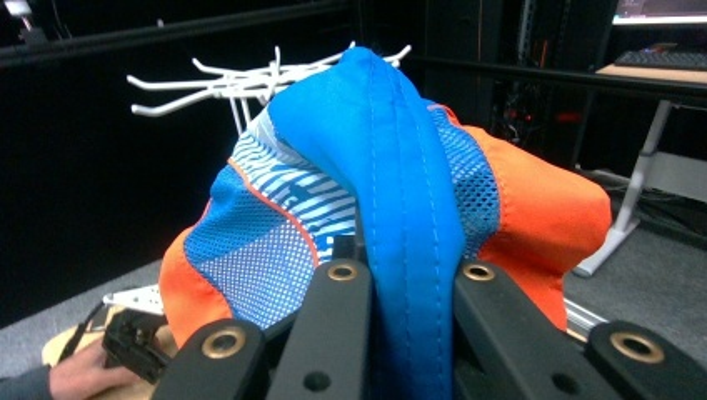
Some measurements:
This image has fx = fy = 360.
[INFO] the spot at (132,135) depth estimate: 142.2 cm
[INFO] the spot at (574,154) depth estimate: 152.1 cm
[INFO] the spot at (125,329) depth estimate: 46.3 cm
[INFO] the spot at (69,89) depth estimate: 124.1 cm
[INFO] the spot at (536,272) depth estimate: 12.4 cm
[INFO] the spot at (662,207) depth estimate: 167.9 cm
